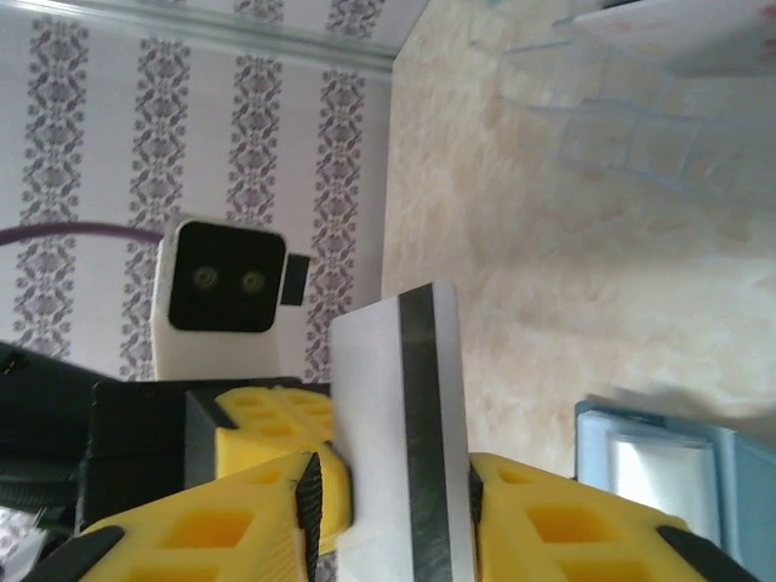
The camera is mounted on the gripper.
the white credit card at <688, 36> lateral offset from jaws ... 9cm right
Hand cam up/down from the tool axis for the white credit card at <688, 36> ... up
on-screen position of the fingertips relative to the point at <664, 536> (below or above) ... above
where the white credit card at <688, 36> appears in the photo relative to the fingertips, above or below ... above
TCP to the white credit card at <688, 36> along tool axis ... 10cm
